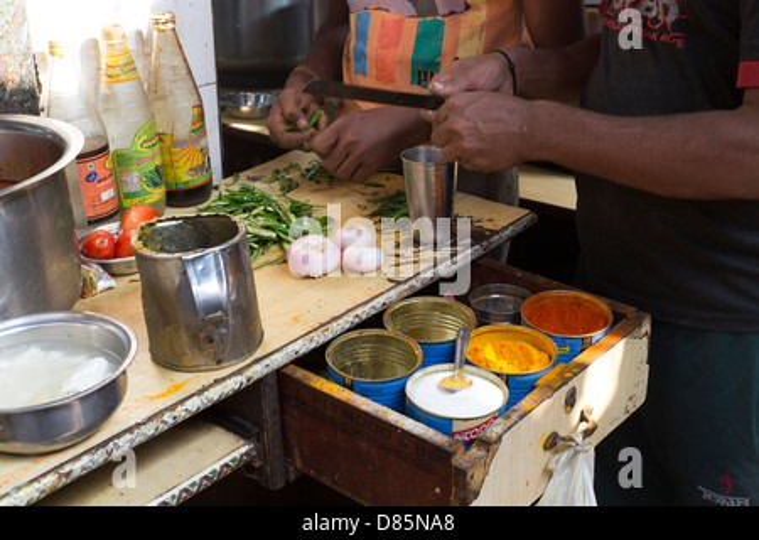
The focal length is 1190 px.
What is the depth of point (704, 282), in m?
1.470
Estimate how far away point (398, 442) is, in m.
1.293
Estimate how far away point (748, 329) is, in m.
1.461
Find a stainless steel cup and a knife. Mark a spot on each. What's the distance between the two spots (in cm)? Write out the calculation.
Stainless steel cup: pixel (198, 291), depth: about 125.5 cm
Knife: pixel (371, 95), depth: about 157.1 cm
Offset in the image plane: about 31.1 cm
Depth offset = 157.1 - 125.5 = 31.6 cm
Distance = sqrt(offset in the image plane^2 + depth offset^2) = sqrt(31.1^2 + 31.6^2) = 44.3 cm
